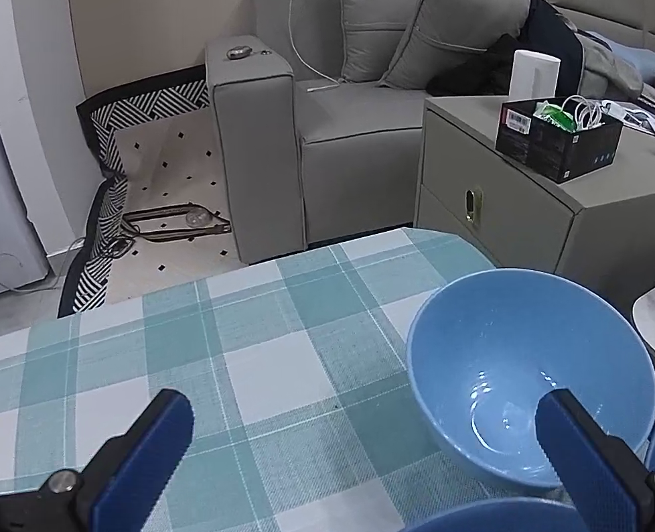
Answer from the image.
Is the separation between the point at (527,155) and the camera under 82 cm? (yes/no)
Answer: Yes.
